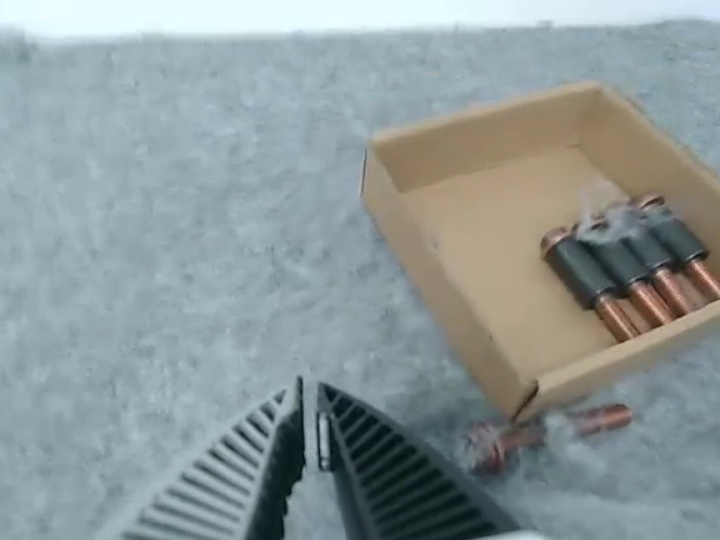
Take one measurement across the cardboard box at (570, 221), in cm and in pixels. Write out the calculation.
Real span ≈ 15.3 cm
Opposite edges: (421, 294), (698, 160)
Apparent span = √((698 − 421)² + (294 − 160)²) = 308 px
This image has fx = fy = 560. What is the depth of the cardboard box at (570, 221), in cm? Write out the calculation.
Distance = focal length × real span ÷ apparent span = 560 × 15.3 ÷ 308 = 27.8 cm
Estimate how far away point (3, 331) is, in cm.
24.6
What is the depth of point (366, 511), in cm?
8.8
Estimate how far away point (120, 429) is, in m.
0.222
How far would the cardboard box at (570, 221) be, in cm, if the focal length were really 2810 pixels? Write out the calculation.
Distance = focal length × real span ÷ apparent span = 2810 × 15.3 ÷ 308 = 139.6 cm
